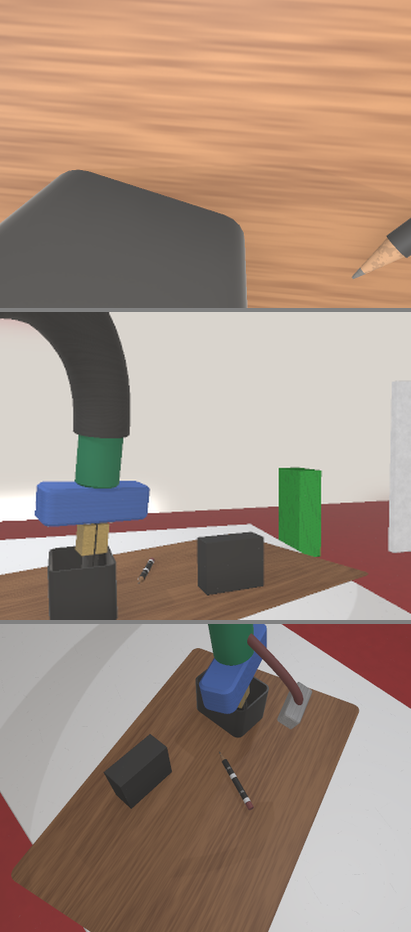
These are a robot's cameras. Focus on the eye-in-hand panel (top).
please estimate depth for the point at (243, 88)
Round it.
approximately 4 inches
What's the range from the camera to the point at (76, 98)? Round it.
approximately 5 inches
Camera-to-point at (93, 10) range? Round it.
approximately 4 inches
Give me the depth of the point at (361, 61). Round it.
approximately 4 inches
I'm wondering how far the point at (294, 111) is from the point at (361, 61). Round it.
approximately 1 inch
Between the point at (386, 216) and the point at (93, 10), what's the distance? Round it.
approximately 5 inches
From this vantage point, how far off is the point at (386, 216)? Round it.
approximately 5 inches
